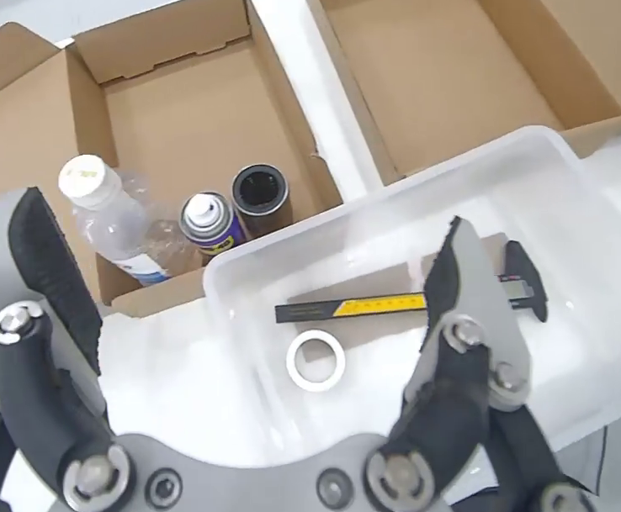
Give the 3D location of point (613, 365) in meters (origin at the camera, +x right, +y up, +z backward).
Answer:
(0.253, -0.091, -0.366)

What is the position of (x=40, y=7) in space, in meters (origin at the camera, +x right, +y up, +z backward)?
(-1.258, 1.155, -1.603)

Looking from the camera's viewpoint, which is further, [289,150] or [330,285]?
[289,150]

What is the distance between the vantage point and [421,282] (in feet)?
1.278

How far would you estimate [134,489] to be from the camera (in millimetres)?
61

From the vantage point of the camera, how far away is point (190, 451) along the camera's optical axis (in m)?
0.351

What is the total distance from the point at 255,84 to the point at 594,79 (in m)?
0.344

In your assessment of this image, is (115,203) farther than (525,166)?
No

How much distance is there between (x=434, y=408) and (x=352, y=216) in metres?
0.245

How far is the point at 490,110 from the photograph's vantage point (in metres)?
0.443

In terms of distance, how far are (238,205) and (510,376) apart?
27.3 centimetres

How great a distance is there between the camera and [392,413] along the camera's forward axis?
1.180ft

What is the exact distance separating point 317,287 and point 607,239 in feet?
0.771

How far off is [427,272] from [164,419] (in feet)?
0.891

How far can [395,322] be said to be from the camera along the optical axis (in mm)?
379

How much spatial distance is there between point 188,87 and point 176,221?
0.236 meters

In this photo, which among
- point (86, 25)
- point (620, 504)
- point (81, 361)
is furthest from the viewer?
point (86, 25)

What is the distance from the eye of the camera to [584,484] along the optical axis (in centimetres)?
99.8

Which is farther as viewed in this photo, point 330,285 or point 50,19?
point 50,19

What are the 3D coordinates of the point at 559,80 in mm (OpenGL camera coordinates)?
(260, 182, -420)

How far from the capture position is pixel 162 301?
36.0 centimetres

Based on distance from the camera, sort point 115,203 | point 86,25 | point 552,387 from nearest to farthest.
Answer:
point 115,203 < point 552,387 < point 86,25

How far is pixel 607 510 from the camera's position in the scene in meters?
0.724
